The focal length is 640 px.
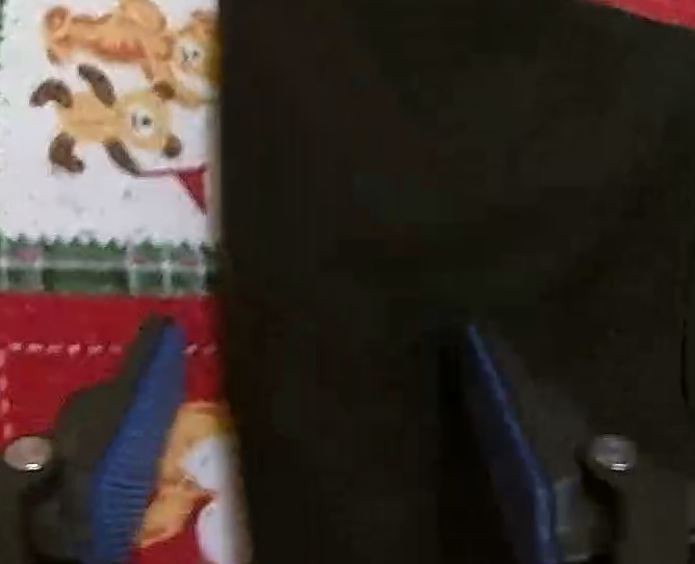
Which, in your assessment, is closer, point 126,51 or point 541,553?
point 541,553

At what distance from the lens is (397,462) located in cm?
11.9

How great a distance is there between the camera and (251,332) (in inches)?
4.86

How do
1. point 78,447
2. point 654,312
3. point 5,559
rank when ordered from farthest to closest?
1. point 654,312
2. point 78,447
3. point 5,559

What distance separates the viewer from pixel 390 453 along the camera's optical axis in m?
0.12

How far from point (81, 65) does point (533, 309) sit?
115 millimetres

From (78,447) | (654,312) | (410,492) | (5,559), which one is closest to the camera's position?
(5,559)

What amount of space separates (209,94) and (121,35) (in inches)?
1.06

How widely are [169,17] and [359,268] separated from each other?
0.08 meters

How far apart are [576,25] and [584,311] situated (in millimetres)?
72

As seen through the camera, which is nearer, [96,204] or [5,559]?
[5,559]

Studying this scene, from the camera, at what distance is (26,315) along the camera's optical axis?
4.53 inches

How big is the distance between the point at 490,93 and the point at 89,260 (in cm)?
9.5

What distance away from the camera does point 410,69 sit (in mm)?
136

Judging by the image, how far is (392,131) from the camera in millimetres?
133

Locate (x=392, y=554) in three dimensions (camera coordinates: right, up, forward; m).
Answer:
(0.009, -0.053, 0.114)

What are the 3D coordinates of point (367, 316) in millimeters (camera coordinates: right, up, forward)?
(4, -7, 125)

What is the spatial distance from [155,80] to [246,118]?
2.5 cm

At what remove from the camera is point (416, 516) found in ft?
0.38

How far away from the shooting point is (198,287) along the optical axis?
129mm

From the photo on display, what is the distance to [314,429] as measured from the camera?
0.12 m

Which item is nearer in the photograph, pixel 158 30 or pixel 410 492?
pixel 410 492

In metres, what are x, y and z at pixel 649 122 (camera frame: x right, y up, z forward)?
(0.076, 0.037, 0.143)
